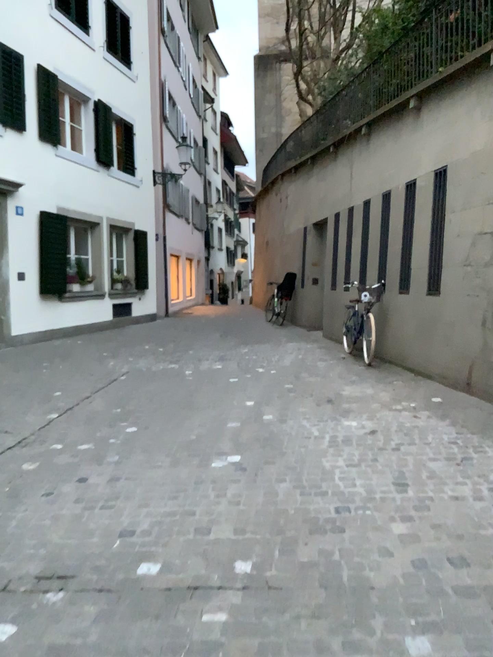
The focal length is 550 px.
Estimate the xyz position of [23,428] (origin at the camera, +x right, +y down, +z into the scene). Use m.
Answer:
(-2.00, 0.97, 4.98)

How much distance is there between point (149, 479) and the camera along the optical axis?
3.68 metres

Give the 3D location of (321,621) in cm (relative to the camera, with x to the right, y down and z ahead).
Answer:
(29, 114, 211)

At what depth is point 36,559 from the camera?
8.84 ft

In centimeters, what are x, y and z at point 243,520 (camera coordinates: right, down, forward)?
(-1, 108, 300)

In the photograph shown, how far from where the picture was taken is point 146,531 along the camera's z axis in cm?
293

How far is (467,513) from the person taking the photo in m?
2.99

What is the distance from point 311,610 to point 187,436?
8.58 ft

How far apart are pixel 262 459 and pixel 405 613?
1952mm

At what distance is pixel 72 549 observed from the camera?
2.77 m

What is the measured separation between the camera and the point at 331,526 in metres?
2.89

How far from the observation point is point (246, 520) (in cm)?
300

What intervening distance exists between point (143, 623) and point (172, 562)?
47cm

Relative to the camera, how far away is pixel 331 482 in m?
3.50

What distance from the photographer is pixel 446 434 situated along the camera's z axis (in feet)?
14.6
